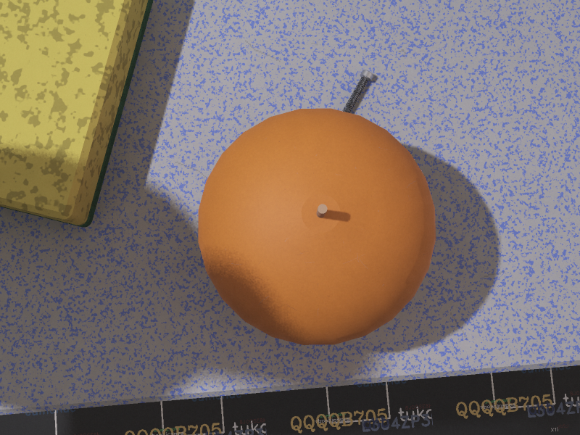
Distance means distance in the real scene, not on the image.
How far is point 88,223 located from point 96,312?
0.032 m

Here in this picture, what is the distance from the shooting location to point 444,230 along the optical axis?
28.4cm

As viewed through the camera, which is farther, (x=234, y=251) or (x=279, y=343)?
(x=279, y=343)

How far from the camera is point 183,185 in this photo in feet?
0.937

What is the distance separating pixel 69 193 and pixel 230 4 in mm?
95

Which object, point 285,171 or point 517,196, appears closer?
point 285,171

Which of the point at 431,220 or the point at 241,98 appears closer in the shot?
the point at 431,220

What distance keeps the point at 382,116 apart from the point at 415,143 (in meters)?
0.016

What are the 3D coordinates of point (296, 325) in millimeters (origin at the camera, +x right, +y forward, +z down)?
(2, 227, 31)

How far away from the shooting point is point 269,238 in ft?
0.711

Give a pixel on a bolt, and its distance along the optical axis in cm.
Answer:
(358, 90), 28.6 cm

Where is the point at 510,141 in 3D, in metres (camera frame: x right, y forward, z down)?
(0.080, 0.288, -0.028)

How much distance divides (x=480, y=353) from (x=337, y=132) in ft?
0.345

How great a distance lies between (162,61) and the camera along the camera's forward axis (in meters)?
0.291

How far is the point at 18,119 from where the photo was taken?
0.258 meters

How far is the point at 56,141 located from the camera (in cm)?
25.8

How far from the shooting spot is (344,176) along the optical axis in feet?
0.715

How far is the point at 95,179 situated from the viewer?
0.899 ft
